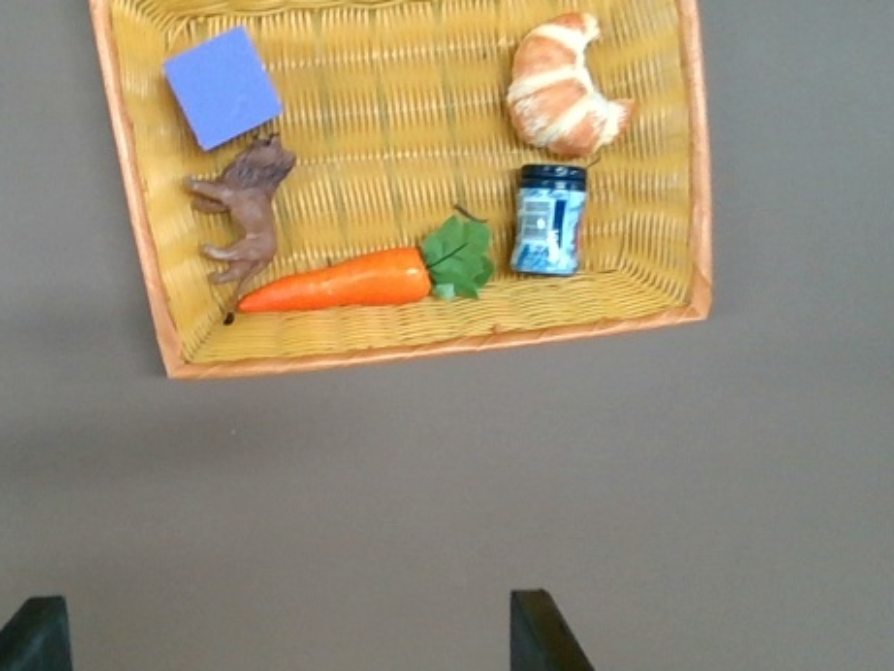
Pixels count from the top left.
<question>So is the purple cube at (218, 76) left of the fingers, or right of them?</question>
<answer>left</answer>
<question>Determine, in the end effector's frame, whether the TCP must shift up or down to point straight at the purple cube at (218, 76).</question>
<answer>up</answer>
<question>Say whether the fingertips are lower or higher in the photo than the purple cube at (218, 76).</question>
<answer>lower</answer>
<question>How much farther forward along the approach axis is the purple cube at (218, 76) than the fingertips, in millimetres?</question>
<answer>344</answer>
